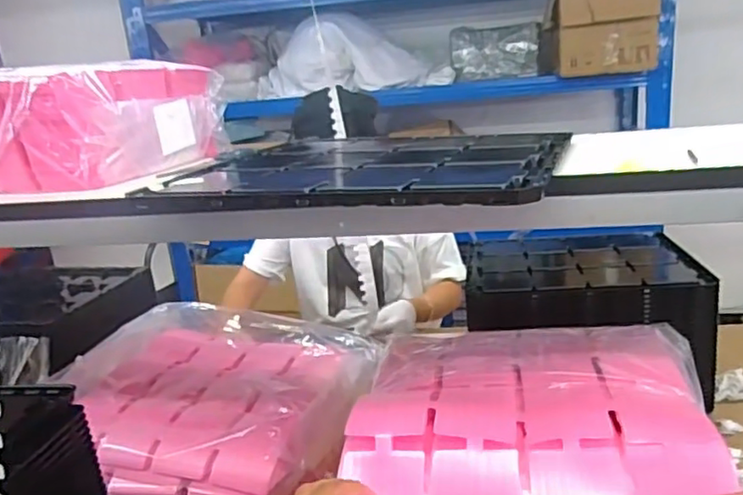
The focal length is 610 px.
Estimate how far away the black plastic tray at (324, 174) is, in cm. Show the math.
Opposite edges: (140, 191), (547, 182)
Physical size ≈ 40.6 cm
Size in pixels = sqrt((547 - 140)^2 + (191 - 182)^2) = 407 px
Depth = focal length * physical size / size in pixels = 610 * 40.6 / 407 = 60.9 cm
